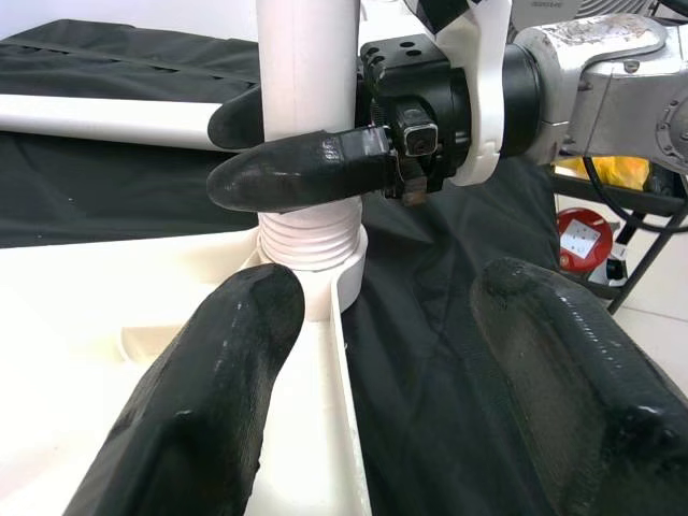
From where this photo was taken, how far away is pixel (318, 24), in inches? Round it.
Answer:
6 inches
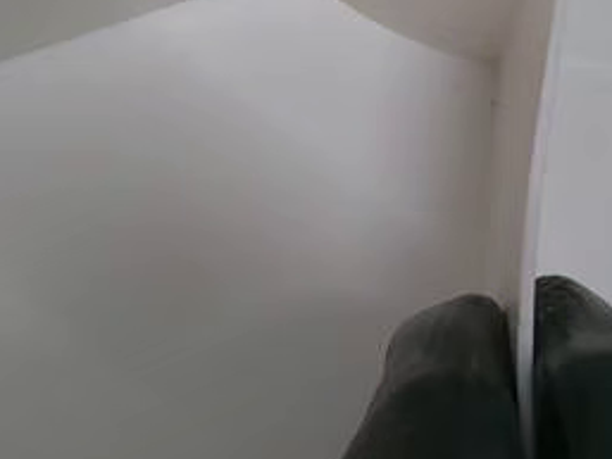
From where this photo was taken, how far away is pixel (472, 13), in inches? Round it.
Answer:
5 inches
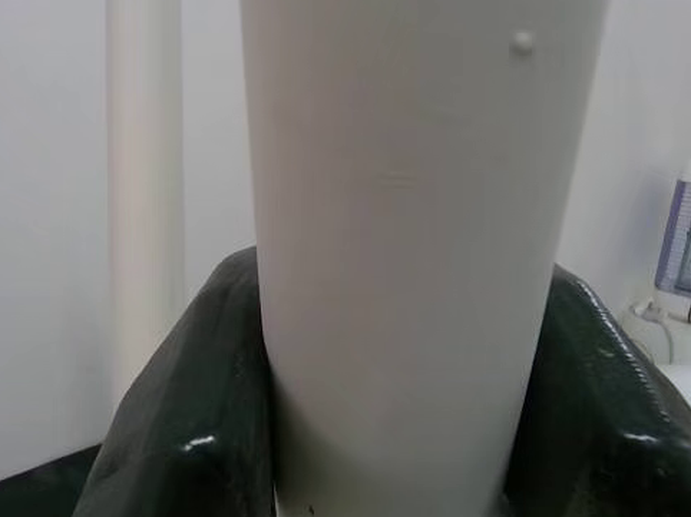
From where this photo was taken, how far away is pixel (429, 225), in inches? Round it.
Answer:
2 inches
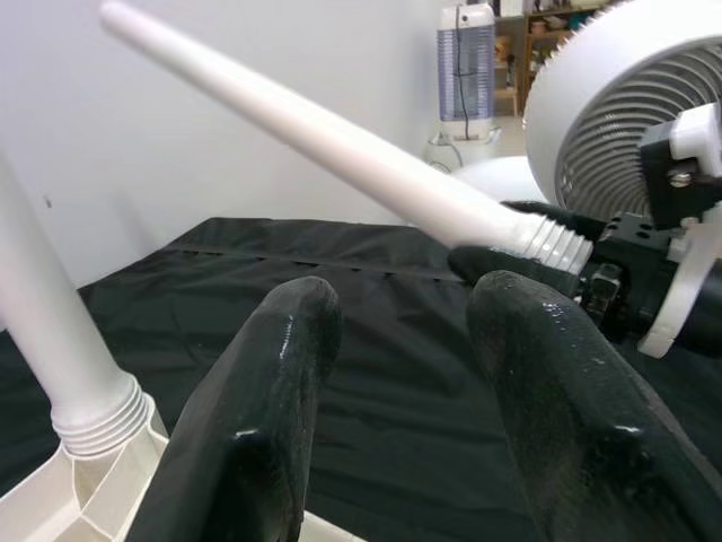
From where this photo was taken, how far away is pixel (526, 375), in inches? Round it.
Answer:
3 inches
